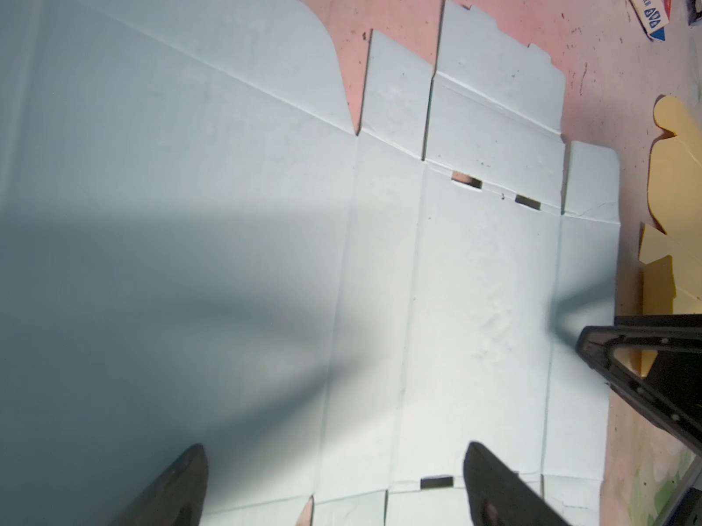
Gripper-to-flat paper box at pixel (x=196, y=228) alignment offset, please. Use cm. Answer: 4.5 centimeters left, 6.0 centimeters up
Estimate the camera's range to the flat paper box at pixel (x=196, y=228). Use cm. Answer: approx. 9.9 centimeters
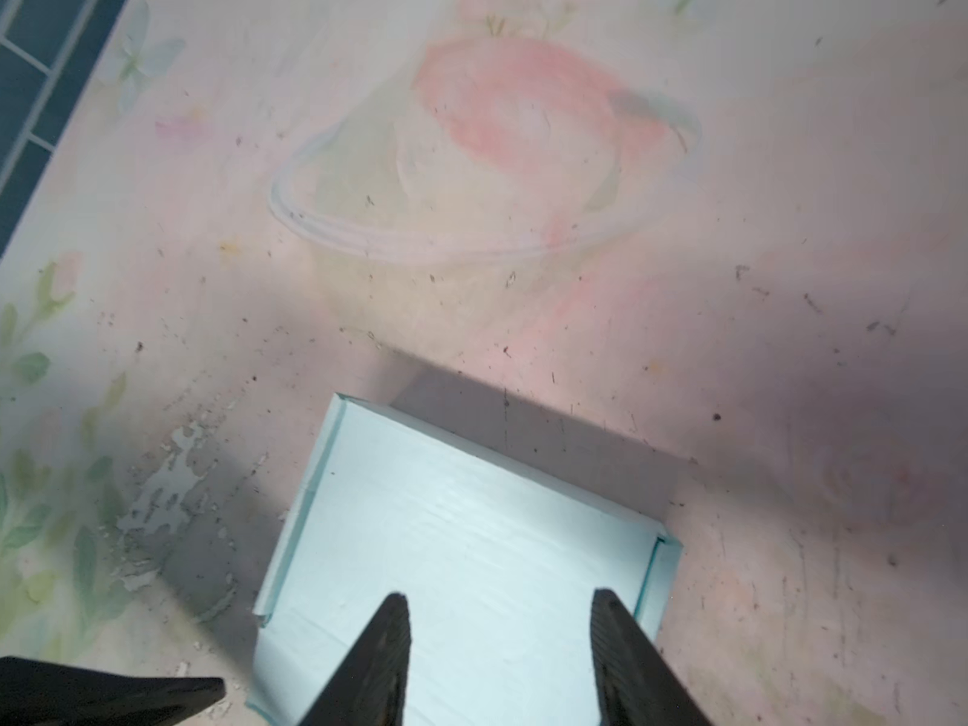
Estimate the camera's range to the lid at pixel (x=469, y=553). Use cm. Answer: approx. 16.4 centimeters
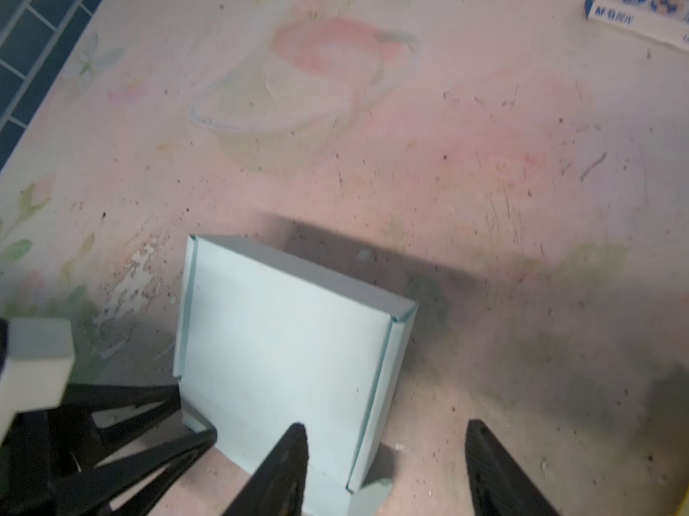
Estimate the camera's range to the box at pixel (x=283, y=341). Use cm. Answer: approx. 18.1 centimeters
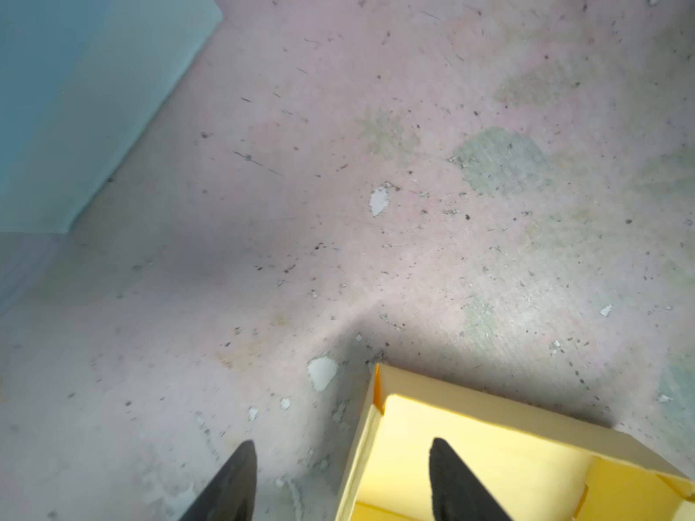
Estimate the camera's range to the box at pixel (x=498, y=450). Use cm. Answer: approx. 18.2 centimeters
